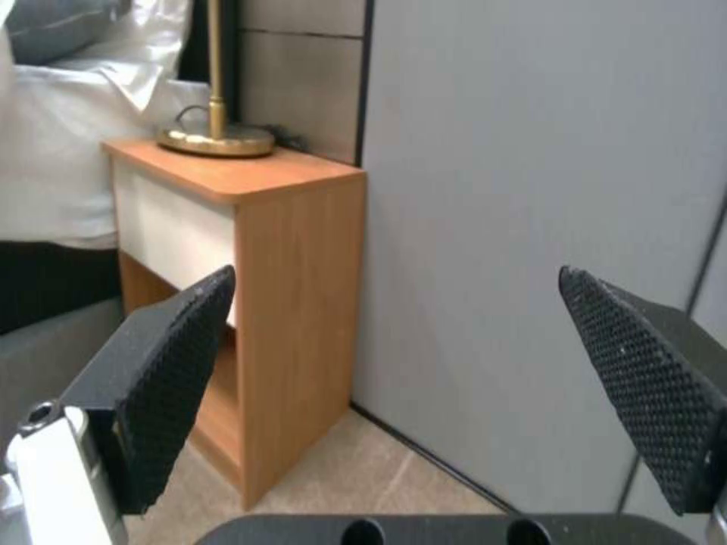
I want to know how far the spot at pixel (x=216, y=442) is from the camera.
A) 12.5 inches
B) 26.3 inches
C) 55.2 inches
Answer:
B)
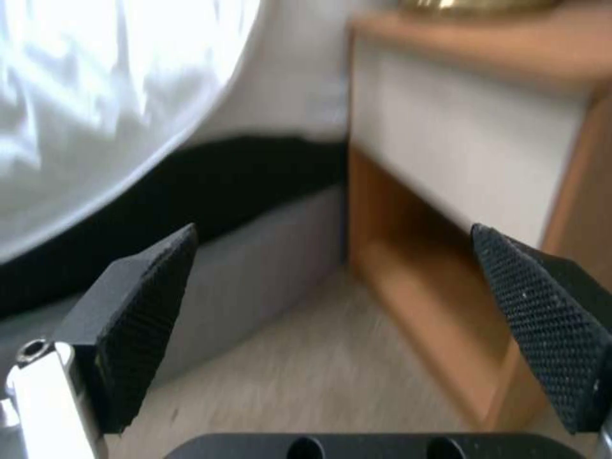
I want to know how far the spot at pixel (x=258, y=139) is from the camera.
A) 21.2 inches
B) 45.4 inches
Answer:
A)
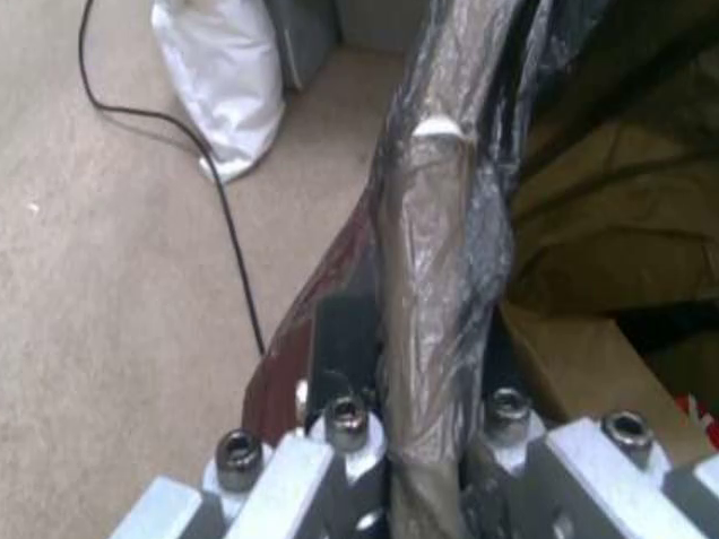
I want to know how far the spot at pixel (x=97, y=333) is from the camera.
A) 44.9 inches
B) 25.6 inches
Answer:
B)
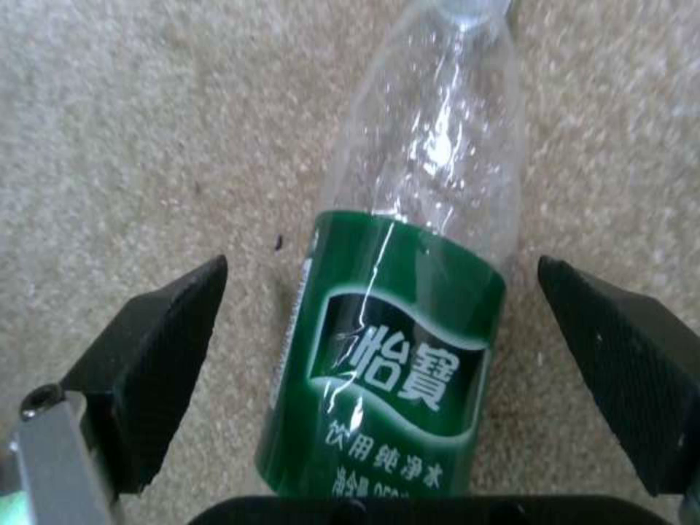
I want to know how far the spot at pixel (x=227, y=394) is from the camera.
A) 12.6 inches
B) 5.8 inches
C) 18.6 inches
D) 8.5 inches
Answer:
B)
